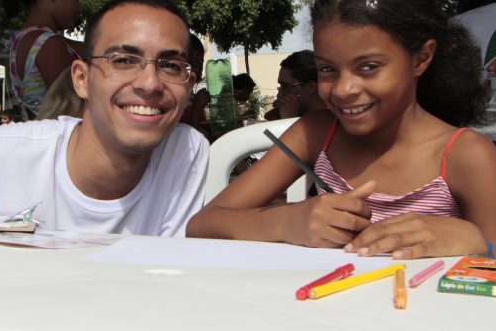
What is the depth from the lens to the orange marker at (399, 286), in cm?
92.6
